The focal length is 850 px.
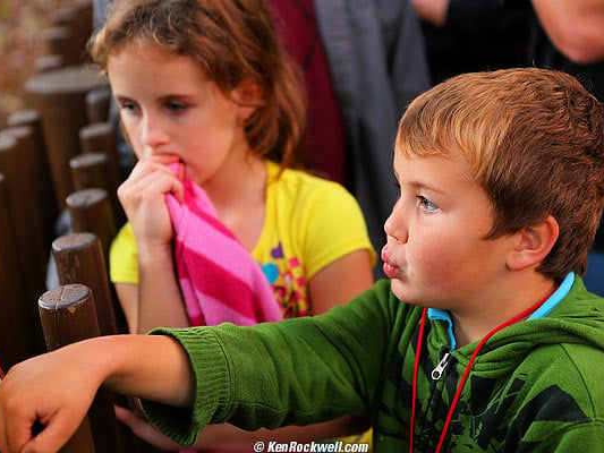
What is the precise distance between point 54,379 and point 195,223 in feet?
2.37

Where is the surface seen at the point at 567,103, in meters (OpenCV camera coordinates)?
(0.42, -0.19, 1.34)

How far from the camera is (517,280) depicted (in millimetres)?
1402

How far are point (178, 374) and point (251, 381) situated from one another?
0.14 m

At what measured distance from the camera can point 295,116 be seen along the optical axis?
87.4 inches

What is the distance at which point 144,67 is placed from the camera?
1.88 metres

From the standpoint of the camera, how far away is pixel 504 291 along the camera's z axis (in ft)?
4.60

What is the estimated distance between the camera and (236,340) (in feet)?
4.64

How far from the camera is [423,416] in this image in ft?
4.84

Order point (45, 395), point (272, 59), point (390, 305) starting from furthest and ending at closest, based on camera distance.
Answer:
point (272, 59), point (390, 305), point (45, 395)

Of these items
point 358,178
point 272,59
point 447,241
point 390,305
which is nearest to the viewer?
point 447,241

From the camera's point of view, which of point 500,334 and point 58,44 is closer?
point 500,334

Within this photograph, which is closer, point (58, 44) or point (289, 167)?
point (289, 167)

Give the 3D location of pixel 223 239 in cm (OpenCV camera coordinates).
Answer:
(-17, 3, 184)

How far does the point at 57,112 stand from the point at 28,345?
1.43 m

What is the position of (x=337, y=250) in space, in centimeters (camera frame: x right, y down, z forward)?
(8, 6, 199)

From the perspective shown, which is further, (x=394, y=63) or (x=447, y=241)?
(x=394, y=63)

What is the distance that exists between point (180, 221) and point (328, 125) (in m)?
0.79

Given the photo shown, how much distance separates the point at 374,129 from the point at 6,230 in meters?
1.07

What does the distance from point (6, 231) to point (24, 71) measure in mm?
6102

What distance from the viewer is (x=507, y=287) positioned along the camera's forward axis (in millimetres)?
1401

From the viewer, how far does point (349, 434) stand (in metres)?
1.79

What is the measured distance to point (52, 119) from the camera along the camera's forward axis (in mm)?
3409
